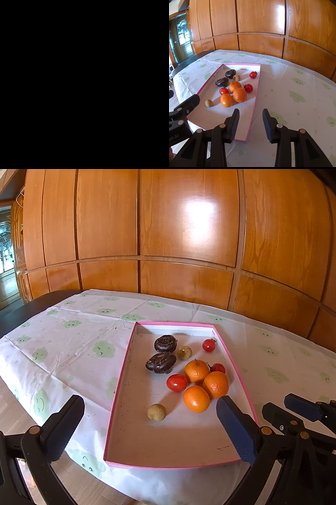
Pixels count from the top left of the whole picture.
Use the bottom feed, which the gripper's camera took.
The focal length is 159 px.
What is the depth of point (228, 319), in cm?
46.4
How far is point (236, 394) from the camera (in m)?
0.225
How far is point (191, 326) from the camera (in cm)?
36.0
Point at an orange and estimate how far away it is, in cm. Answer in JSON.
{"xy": [196, 371], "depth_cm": 23.4}
